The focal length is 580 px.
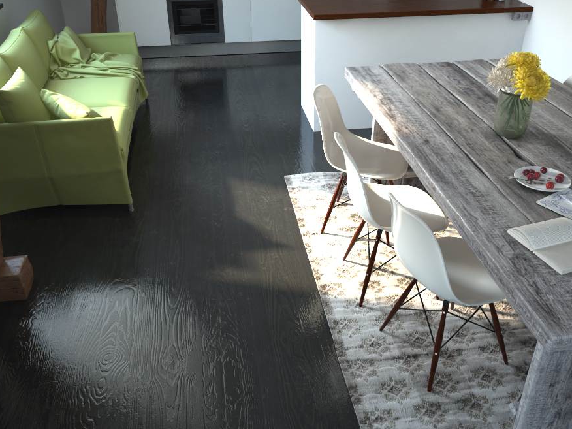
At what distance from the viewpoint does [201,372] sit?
245cm

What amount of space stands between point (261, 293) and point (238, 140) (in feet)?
6.24

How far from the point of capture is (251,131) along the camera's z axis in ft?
15.3

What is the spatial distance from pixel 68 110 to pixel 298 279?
5.45ft

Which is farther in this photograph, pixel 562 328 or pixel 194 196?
pixel 194 196

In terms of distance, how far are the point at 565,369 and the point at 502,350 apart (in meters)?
0.54

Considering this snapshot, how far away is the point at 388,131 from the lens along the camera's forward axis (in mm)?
2730

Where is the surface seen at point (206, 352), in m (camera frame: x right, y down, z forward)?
(-0.35, 0.60, 2.55)

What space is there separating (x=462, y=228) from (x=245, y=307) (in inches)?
47.7

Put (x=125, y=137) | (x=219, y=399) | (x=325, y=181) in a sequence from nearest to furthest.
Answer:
(x=219, y=399) → (x=125, y=137) → (x=325, y=181)

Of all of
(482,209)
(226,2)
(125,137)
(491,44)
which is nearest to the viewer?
(482,209)

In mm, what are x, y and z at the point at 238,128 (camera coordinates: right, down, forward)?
(-384, -694, 4707)

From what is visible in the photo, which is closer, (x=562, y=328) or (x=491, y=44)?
(x=562, y=328)

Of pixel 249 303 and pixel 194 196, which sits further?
pixel 194 196

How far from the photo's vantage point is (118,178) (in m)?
3.49

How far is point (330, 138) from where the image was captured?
10.8 feet

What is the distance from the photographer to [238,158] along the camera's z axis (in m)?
4.22

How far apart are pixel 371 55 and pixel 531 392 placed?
10.1ft

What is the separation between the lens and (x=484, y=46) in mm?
4481

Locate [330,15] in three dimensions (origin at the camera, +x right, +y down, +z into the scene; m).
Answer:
(0.32, -1.43, 4.15)

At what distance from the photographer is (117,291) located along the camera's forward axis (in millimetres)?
2919

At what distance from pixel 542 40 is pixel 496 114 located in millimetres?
2123

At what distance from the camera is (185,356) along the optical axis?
8.29ft
